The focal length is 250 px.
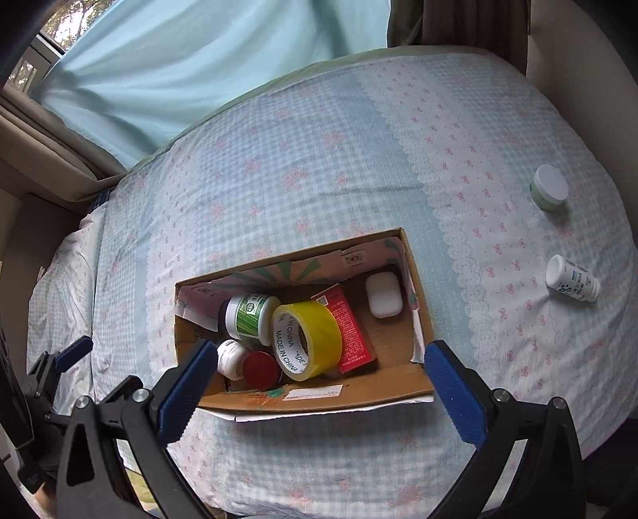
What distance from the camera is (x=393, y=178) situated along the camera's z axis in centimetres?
35.3

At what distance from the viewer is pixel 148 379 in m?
0.409

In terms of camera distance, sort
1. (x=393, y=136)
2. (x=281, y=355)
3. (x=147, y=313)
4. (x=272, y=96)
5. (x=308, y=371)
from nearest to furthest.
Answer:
(x=308, y=371)
(x=281, y=355)
(x=393, y=136)
(x=147, y=313)
(x=272, y=96)

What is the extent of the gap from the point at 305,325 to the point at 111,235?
2.645 ft

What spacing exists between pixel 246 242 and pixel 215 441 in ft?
1.198

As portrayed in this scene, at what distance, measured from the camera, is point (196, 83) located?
617mm

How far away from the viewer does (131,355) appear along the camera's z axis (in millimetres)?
442

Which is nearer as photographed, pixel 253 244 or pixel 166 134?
pixel 253 244

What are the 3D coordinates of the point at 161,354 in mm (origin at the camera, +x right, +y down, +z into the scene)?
(-327, 168, 410)

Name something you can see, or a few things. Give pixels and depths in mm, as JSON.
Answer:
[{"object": "bed", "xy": [319, 140], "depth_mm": 416}]

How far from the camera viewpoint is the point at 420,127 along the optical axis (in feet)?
1.183

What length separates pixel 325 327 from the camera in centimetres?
26.5

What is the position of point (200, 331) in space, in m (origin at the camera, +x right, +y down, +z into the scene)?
(-0.180, 0.088, 0.332)

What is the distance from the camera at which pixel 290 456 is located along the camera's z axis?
0.948 feet

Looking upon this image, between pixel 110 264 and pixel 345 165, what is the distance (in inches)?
29.39

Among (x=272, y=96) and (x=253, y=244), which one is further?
(x=272, y=96)

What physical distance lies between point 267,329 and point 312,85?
56.0 centimetres

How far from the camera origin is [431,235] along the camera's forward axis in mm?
321
